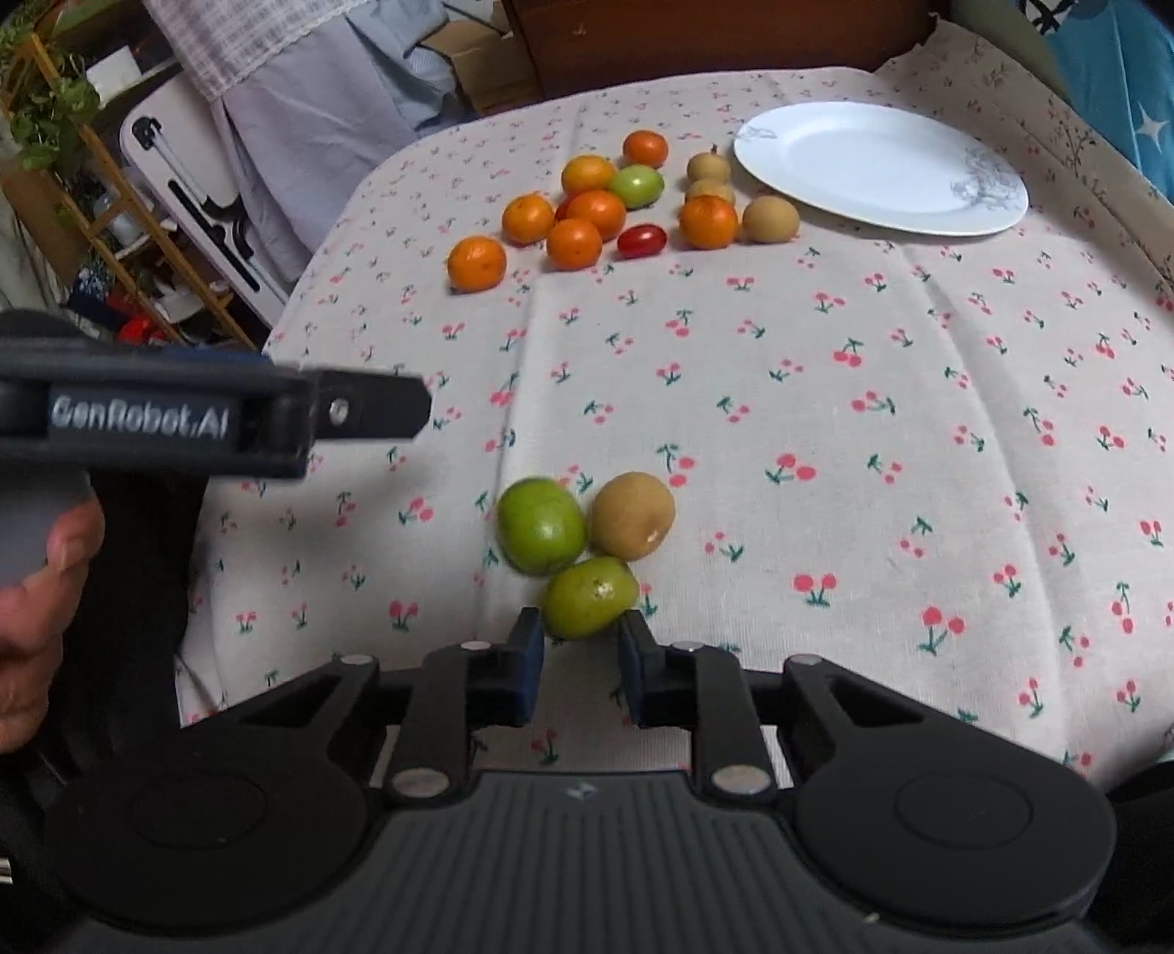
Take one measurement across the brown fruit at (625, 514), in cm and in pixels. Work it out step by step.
True span: about 2.7 cm
Edge pixels: (592, 501), (670, 531)
Apparent span = sqrt((670 - 592)^2 + (531 - 501)^2) = 84 px
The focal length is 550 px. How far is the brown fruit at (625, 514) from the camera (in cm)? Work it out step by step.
Distance = focal length * true span / apparent span = 550 * 2.7 / 84 = 17.7 cm
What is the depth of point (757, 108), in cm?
36.4
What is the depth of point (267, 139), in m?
0.57
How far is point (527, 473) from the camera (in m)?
0.22
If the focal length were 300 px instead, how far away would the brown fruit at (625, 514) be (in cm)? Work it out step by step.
Distance = focal length * true span / apparent span = 300 * 2.7 / 84 = 9.6 cm
